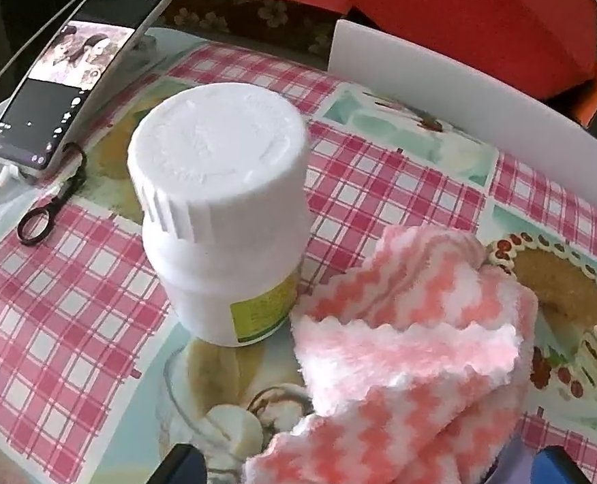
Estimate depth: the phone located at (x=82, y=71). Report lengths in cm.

24.5 cm

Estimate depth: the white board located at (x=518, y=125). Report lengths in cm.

29.0 cm

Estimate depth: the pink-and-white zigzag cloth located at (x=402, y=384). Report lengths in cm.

11.9 cm

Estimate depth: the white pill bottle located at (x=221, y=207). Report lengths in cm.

10.1 cm

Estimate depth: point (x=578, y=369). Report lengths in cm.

18.1 cm

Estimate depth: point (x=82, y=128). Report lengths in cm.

25.7 cm

